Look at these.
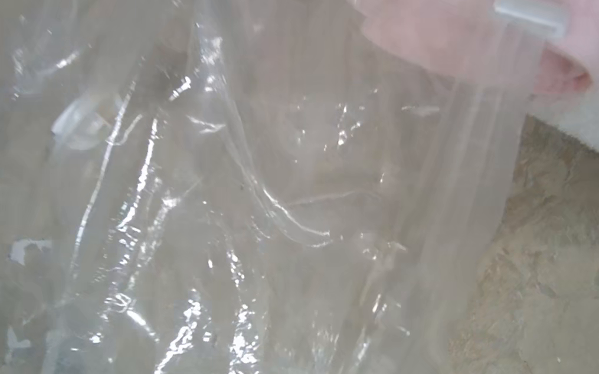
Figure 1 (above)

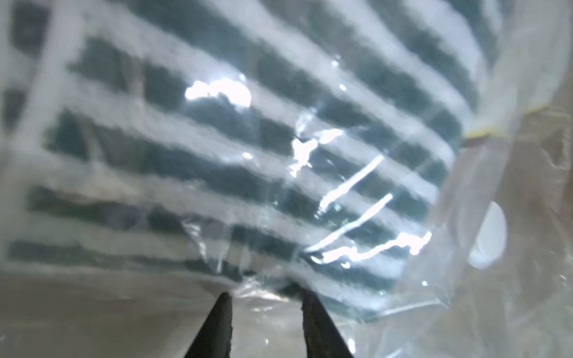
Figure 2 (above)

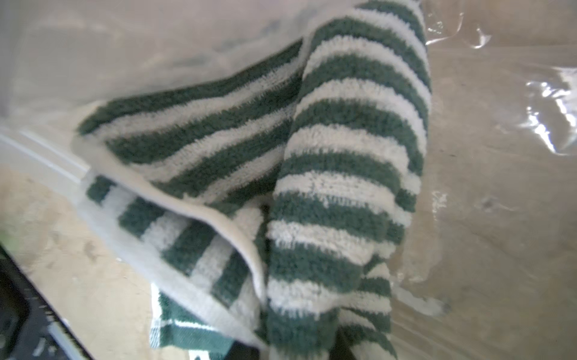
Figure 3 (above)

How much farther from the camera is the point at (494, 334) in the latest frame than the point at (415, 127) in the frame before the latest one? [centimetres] 3.0 cm
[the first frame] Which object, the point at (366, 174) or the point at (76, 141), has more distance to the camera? the point at (76, 141)
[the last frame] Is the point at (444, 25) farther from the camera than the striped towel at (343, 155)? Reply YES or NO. YES
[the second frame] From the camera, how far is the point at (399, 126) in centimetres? about 7.6 cm
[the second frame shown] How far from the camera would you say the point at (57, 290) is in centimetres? about 7.9 cm
